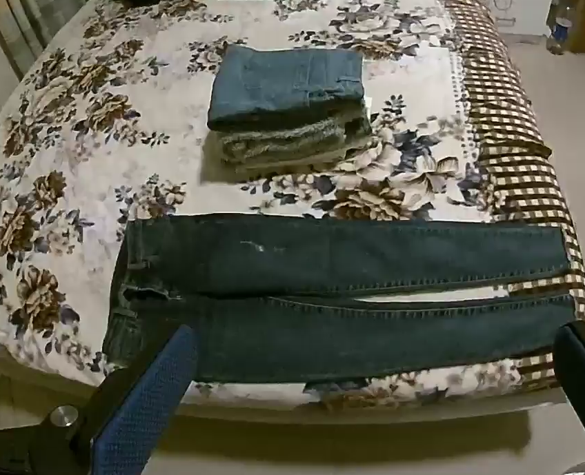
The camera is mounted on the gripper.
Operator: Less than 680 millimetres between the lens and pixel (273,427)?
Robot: No
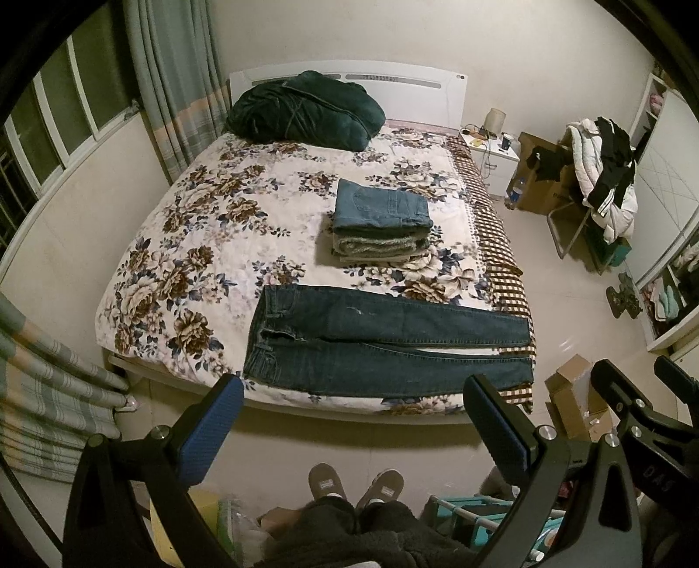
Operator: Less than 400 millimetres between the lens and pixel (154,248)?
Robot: No
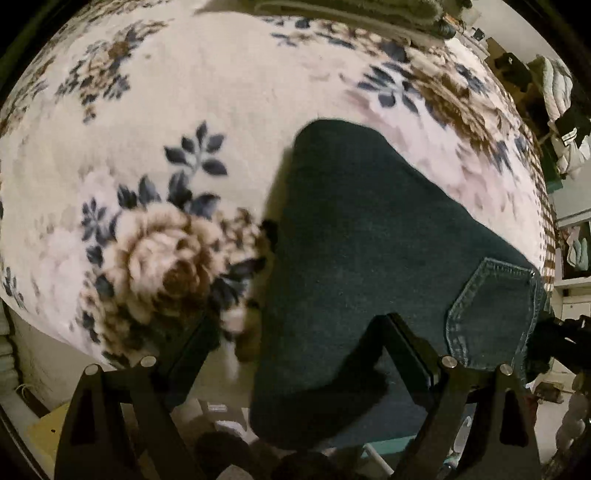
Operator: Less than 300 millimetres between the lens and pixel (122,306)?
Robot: Yes
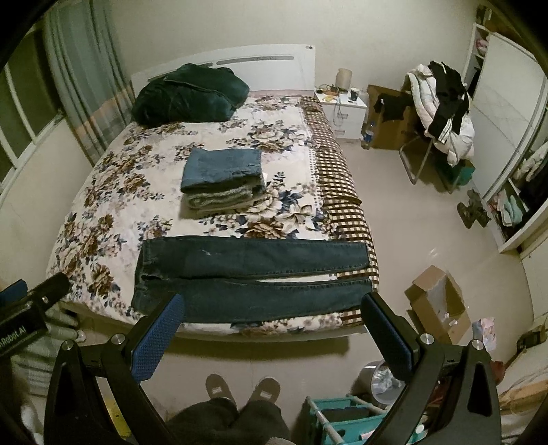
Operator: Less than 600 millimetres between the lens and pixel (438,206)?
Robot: No
